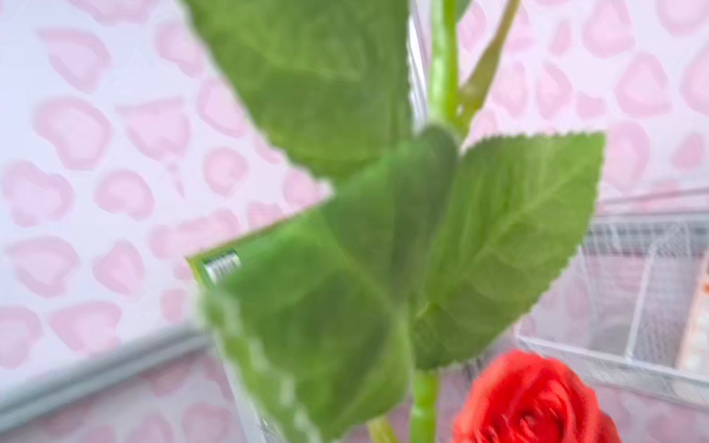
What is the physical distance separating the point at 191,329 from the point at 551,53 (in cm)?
53.8

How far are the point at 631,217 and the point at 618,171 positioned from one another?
0.066 m

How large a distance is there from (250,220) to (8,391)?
0.310 metres

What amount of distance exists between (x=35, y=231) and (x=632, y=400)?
0.747 metres

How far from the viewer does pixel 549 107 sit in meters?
0.599

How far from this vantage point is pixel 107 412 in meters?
0.556

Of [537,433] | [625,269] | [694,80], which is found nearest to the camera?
[537,433]

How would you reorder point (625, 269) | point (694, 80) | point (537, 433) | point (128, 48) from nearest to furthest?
point (537, 433)
point (694, 80)
point (625, 269)
point (128, 48)

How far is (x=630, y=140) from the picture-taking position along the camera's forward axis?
52.0 centimetres

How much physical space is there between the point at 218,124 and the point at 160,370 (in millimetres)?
297

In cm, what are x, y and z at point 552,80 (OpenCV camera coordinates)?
(25.0, -16.0, 58.7)

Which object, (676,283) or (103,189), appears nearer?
(676,283)

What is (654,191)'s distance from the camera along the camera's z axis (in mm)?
506

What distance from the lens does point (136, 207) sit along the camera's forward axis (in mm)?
588

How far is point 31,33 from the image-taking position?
55.1cm

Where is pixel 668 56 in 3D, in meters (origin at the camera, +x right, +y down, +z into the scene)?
(0.324, -0.155, 0.474)

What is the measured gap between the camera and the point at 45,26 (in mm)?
558

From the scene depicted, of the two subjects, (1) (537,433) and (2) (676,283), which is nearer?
(1) (537,433)

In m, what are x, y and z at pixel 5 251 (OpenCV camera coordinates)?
(-0.359, 0.034, 0.525)

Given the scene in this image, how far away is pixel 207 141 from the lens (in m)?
0.630

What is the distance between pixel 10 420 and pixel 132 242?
20.6 cm

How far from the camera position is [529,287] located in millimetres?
79

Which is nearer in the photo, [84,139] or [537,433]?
[537,433]
